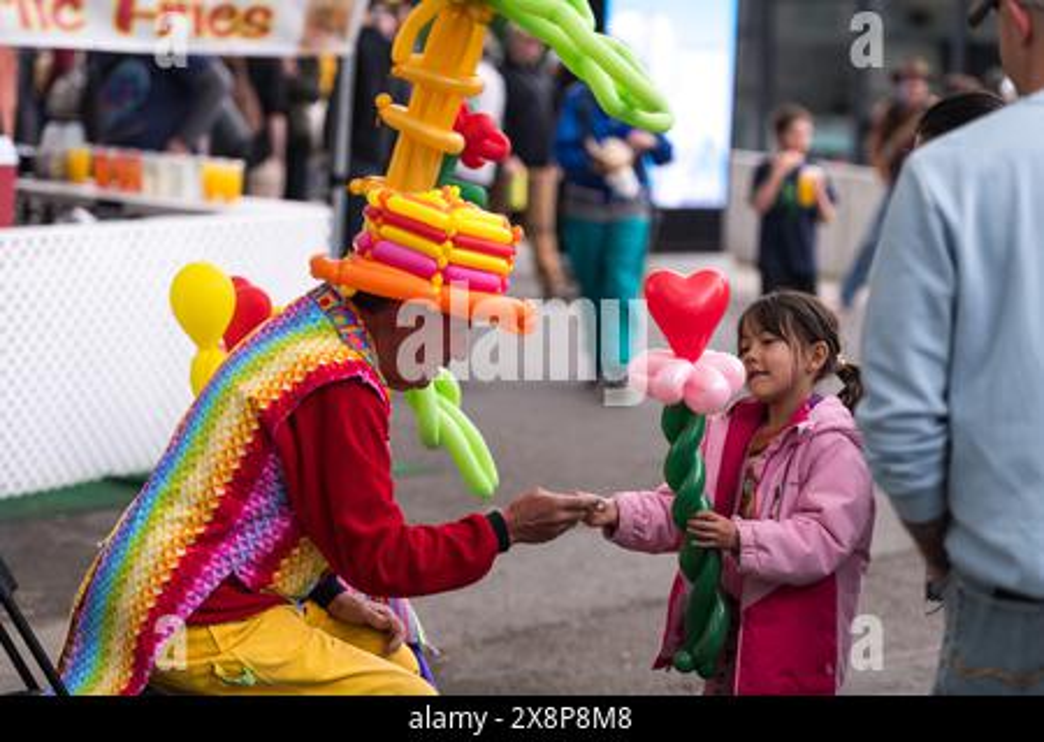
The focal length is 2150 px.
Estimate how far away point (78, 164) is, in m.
9.992
